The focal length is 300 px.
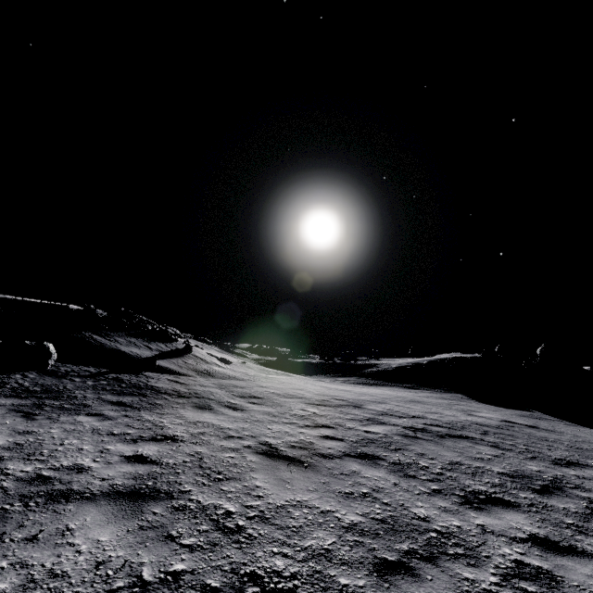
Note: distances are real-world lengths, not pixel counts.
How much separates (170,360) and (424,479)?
14497 mm

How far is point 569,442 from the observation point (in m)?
8.98

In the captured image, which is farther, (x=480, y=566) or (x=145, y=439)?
(x=145, y=439)

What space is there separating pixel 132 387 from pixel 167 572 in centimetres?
851

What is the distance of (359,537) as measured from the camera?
11.2ft

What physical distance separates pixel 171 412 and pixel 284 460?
4102 millimetres

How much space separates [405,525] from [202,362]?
16.6 meters

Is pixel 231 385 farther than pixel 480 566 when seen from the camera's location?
Yes

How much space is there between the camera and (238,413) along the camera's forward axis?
28.5 ft

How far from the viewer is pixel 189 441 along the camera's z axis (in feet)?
19.3

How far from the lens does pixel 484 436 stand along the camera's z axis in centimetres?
859

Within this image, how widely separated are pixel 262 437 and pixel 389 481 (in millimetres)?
2795

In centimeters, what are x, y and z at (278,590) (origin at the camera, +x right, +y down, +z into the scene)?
(-16, 255, 257)

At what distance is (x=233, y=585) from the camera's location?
2.57m

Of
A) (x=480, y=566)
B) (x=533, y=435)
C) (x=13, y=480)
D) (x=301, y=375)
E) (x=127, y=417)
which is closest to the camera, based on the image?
(x=480, y=566)

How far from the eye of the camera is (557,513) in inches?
177

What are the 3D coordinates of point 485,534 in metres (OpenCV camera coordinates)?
(2.40, 3.02, 3.76)

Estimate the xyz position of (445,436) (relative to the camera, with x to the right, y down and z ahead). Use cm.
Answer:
(408, 385, 814)

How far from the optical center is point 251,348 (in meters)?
59.9

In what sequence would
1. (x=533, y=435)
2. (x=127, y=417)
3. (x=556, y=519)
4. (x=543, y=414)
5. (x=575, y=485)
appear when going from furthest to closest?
(x=543, y=414) → (x=533, y=435) → (x=127, y=417) → (x=575, y=485) → (x=556, y=519)

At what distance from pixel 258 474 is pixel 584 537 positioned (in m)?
4.48

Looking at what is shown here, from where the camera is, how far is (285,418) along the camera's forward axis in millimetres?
8680
